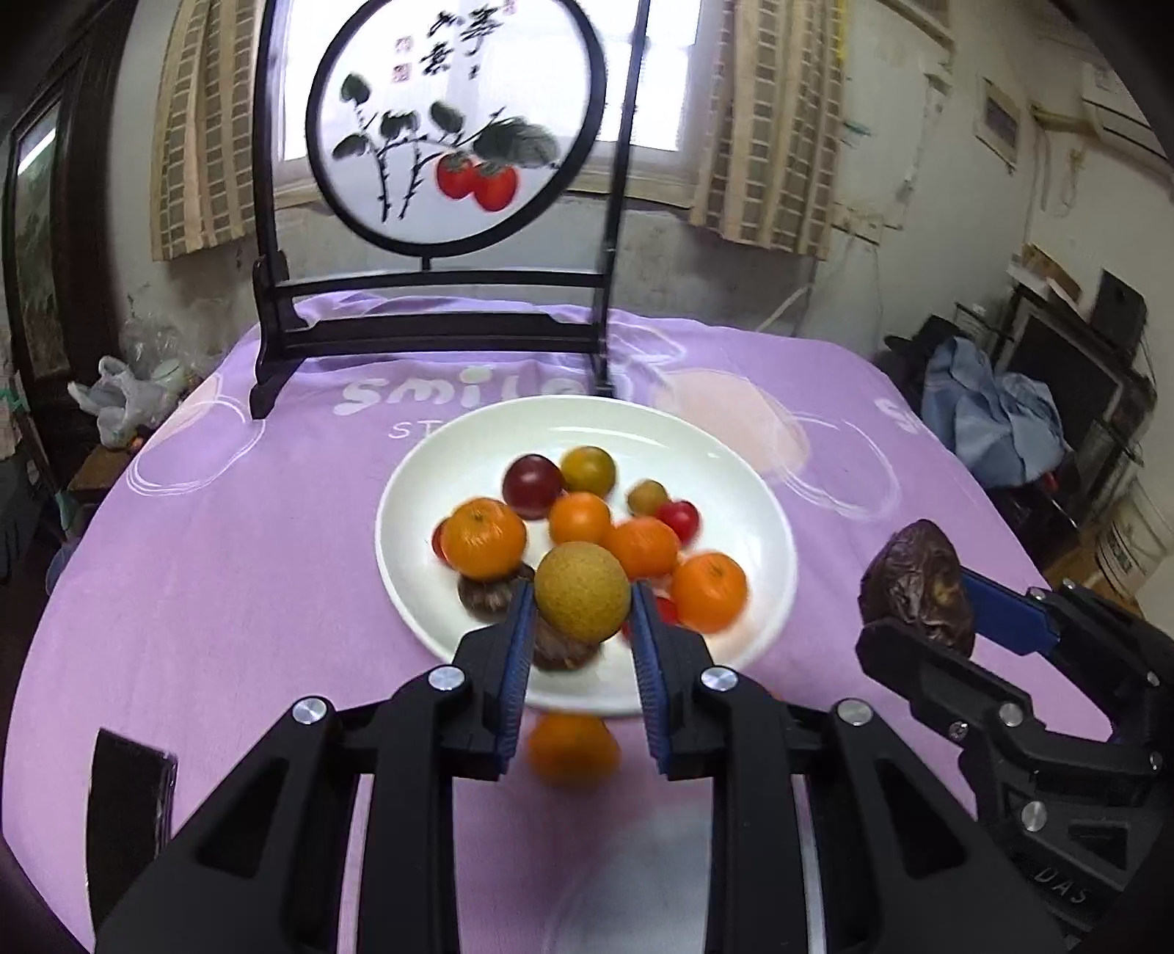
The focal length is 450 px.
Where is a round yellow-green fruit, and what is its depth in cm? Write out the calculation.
Pixel: (580, 584)
Endpoints: (541, 562), (625, 619)
Apparent size = √((625 - 541)² + (619 - 562)²) = 102 px
Actual size ≈ 2.7 cm
Distance from the camera = focal length · actual size / apparent size = 450 · 2.7 / 102 = 11.9 cm
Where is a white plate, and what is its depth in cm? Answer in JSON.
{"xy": [462, 461], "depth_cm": 31.5}
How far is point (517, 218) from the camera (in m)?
0.325
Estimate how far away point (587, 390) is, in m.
0.425
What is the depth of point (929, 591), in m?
0.093
